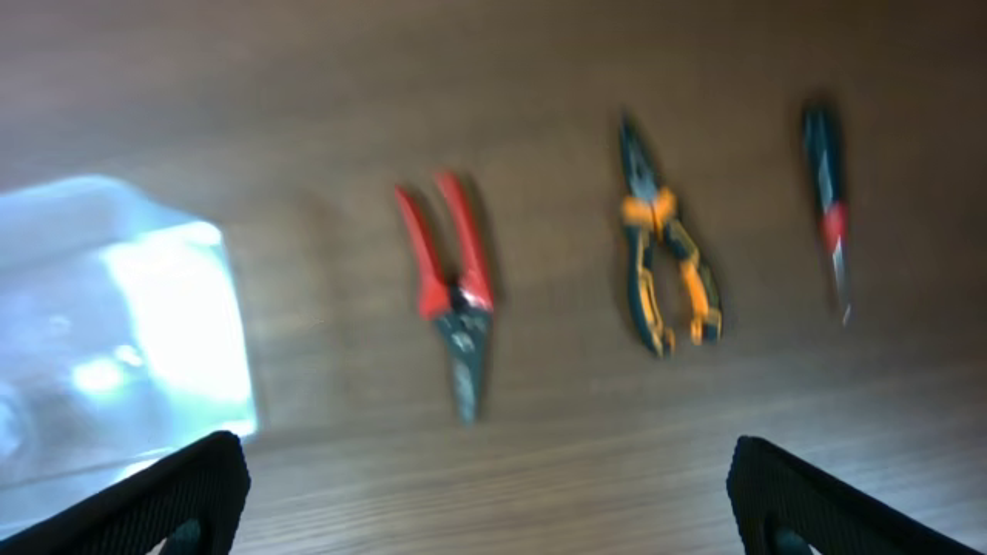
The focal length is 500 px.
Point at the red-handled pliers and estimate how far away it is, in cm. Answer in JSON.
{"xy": [454, 301], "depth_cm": 33.9}
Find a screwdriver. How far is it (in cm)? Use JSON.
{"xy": [821, 122], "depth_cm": 33.3}
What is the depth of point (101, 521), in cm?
6.1
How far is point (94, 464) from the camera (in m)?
0.361
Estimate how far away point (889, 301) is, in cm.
33.5
